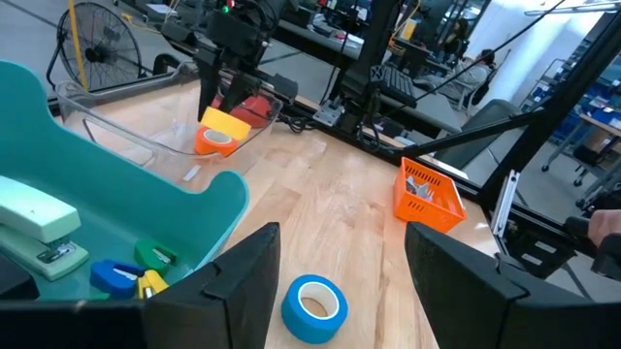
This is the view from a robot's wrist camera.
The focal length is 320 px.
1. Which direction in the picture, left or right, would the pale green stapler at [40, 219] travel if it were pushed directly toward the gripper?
Right
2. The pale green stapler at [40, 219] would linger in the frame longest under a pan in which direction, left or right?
Left
